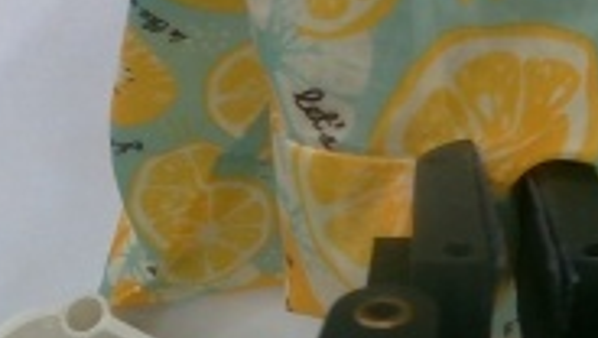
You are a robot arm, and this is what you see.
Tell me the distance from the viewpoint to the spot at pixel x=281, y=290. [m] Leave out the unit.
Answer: 0.301
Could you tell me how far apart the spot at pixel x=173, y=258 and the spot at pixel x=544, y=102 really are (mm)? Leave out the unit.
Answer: 183
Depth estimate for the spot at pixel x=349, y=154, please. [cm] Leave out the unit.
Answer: 12.2
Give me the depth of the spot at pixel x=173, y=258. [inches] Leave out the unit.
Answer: 10.2
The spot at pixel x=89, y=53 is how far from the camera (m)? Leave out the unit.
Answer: 0.365
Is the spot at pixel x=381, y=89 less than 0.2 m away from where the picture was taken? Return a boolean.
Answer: True
